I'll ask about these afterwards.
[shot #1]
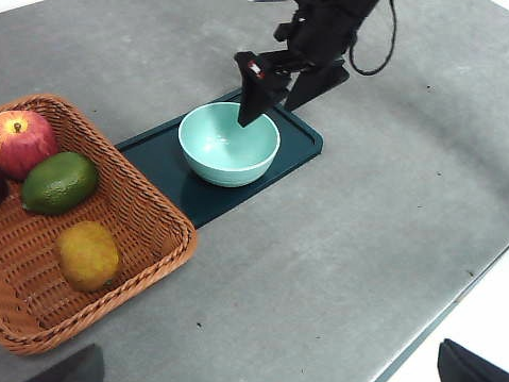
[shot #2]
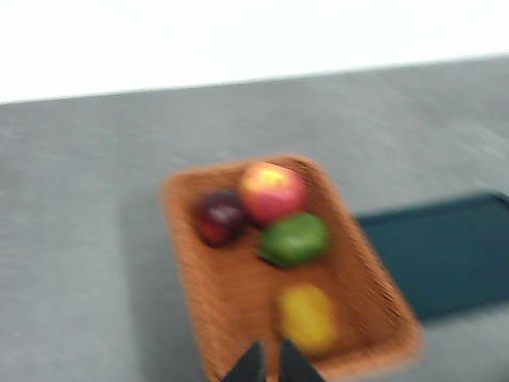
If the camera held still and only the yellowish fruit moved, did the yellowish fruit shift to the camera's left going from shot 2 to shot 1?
Yes
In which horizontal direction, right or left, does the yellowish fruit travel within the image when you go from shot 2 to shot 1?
Left
